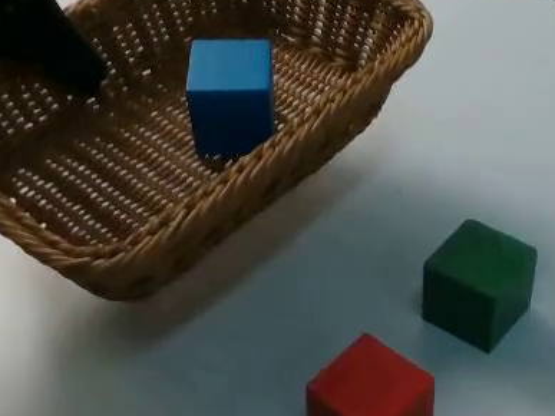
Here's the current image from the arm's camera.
Along the viewing direction, how far away is the basket at pixel (316,148)?
[A] 235.0 cm [B] 110.0 cm [C] 51.5 cm

C

What's the range from the camera to pixel (17,228)?
[A] 45.5 cm [B] 74.1 cm [C] 120.6 cm [D] 196.4 cm

A

In this picture, how far from the camera is pixel (438,197)?
[A] 62.3 cm [B] 34.2 cm

A

Is distance camera to the blue cube at pixel (230,96) smaller than 40 cm?
[A] No [B] Yes

A

